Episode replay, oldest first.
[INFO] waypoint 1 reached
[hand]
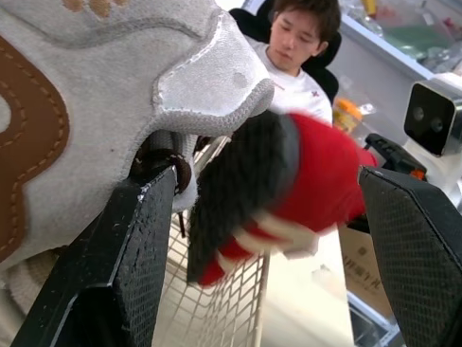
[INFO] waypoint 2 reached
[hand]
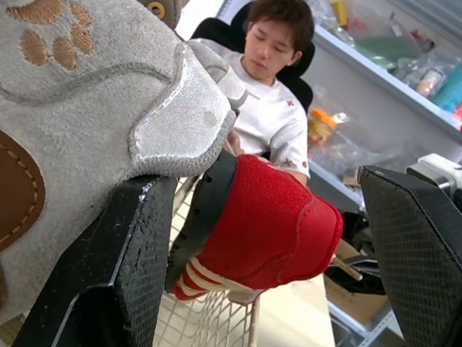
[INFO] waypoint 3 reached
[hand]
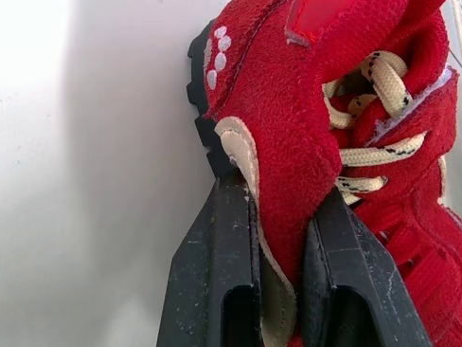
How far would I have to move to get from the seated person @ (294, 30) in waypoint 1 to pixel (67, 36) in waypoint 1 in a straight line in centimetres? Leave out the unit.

113.2

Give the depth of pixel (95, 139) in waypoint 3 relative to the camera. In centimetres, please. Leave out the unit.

9.1

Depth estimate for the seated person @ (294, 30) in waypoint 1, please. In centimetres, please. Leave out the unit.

111.4

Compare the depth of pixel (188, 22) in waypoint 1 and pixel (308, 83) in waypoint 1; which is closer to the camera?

pixel (188, 22) in waypoint 1

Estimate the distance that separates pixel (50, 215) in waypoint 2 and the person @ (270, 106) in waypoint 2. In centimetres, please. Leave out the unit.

114.3

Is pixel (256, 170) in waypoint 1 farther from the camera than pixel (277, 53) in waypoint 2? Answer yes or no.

no

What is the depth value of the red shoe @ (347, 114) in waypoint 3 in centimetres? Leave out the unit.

8.6

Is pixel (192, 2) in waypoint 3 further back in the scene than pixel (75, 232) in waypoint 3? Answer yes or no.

yes

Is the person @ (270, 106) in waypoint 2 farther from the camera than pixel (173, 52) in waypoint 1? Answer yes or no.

yes

